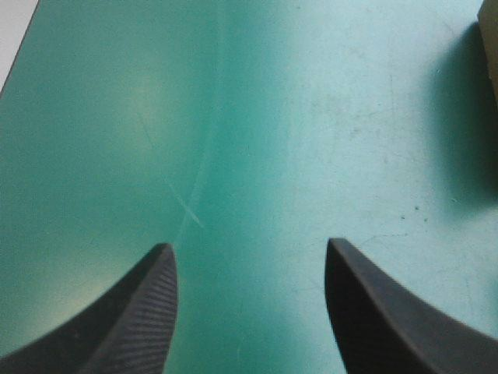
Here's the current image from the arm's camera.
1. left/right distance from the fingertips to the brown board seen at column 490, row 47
Right 21.0 cm
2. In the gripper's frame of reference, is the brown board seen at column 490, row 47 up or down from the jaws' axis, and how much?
Up 5.0 cm
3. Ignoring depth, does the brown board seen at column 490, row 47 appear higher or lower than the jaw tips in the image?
Higher
